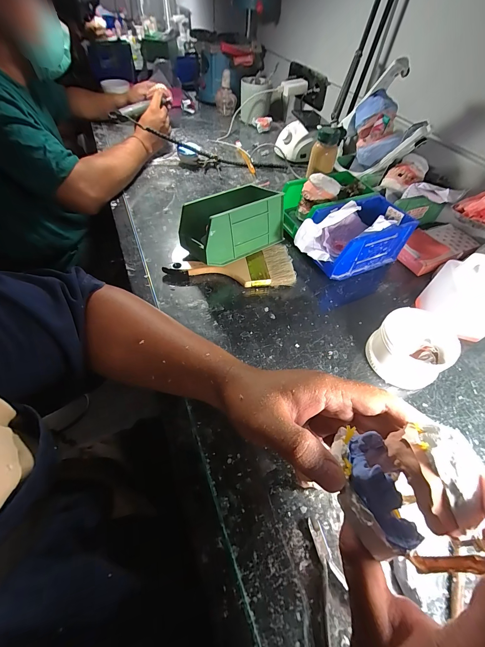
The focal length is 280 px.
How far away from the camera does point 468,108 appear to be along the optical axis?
479 millimetres

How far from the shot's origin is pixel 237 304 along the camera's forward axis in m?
0.452

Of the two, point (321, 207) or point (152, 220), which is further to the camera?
point (152, 220)

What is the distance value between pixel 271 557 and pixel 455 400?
30.6 centimetres

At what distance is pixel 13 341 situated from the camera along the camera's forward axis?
0.818 feet

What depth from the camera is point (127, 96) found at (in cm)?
83.0

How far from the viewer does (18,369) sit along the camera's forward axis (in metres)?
0.246

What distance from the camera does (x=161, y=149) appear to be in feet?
2.474

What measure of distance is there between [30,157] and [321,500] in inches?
28.42

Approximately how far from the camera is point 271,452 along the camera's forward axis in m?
0.318

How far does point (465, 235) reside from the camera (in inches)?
21.73

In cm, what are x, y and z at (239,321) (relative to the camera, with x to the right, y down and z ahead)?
(-0.4, -0.3, 42.9)

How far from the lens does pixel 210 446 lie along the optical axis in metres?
0.322

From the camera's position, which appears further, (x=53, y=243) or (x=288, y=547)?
(x=53, y=243)

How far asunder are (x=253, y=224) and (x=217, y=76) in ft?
2.874

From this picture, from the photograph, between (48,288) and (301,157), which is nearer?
(48,288)

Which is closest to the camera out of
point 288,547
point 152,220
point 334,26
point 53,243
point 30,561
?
point 30,561

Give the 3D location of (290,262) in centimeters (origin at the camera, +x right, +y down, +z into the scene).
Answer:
(8.6, -10.7, 49.2)

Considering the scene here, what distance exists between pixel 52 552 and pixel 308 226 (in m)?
0.494

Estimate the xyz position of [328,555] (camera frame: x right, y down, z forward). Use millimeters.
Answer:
(80, 217, 260)

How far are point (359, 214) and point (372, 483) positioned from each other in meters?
0.467

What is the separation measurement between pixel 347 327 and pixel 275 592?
0.329 metres

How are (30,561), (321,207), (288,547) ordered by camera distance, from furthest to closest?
(321,207) → (288,547) → (30,561)
